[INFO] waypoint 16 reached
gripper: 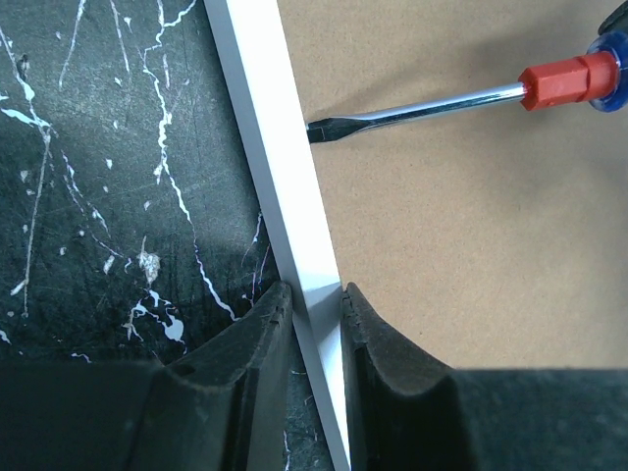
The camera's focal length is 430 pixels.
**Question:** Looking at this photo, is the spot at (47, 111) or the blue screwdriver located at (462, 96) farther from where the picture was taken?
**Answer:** Comparing the spot at (47, 111) with the blue screwdriver located at (462, 96), the object at greater depth is the blue screwdriver located at (462, 96).

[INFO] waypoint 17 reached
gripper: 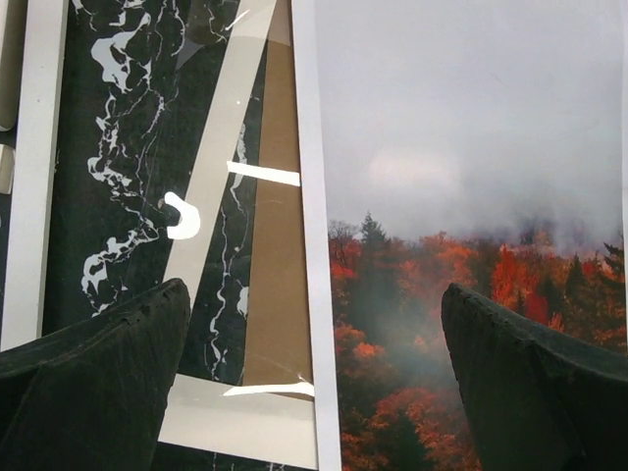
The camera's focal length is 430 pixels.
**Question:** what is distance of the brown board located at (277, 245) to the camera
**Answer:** The estimated depth of the brown board located at (277, 245) from the camera is 0.314 m.

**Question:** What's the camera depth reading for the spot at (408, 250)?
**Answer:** The distance between the lens and the spot at (408, 250) is 0.329 m.

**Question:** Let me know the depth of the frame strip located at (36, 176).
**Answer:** The camera is separated from the frame strip located at (36, 176) by 0.276 m.

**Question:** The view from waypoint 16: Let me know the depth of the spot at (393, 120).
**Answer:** Along the camera's viewing axis, the spot at (393, 120) is 0.139 m out.

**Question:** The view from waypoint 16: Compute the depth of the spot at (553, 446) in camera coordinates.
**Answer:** Along the camera's viewing axis, the spot at (553, 446) is 0.030 m out.

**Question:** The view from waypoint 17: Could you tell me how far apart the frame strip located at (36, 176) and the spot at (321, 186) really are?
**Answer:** Going straight from the frame strip located at (36, 176) to the spot at (321, 186) covers 0.191 m.

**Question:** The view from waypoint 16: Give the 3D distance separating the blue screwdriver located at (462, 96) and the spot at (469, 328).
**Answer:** The segment joining the blue screwdriver located at (462, 96) and the spot at (469, 328) has a length of 0.115 m.

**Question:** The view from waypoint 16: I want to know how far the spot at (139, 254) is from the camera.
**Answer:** The spot at (139, 254) has a depth from the camera of 0.123 m.

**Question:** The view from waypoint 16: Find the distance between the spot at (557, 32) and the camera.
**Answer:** Relative to the camera, the spot at (557, 32) sits at a depth of 0.204 m.

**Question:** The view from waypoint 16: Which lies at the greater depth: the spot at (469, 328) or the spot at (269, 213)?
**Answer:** Of the spot at (469, 328) and the spot at (269, 213), the one sitting further away is the spot at (469, 328).

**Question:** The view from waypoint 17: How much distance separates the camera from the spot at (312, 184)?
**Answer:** Looking through the camera, the spot at (312, 184) is about 0.318 m away.

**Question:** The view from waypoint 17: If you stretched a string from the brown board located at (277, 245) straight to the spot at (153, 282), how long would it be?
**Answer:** The 3D distance between the brown board located at (277, 245) and the spot at (153, 282) comes to 0.092 m.

